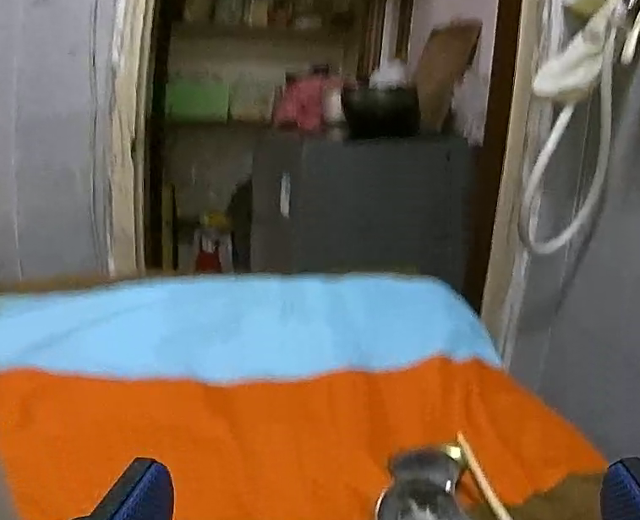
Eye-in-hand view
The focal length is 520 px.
How far is the open doorway at <329, 25> located from pixel <571, 52>? [cm] Reply in plain English.
Answer:
They're about 144.6 centimeters apart.
Would you say pixel <62, 156> or the open doorway at <329, 25> is farther from the camera? Reply in plain English.
Answer:
The open doorway at <329, 25>, by depth.
Can you tell how far pixel <569, 413> is from the camera? [cm] Reply in plain English.
Answer:
The depth is 94.8 centimeters.
closer to camera: pixel <80, 416> or pixel <290, 358>? Reply in plain English.
Answer:
Pixel <80, 416>.
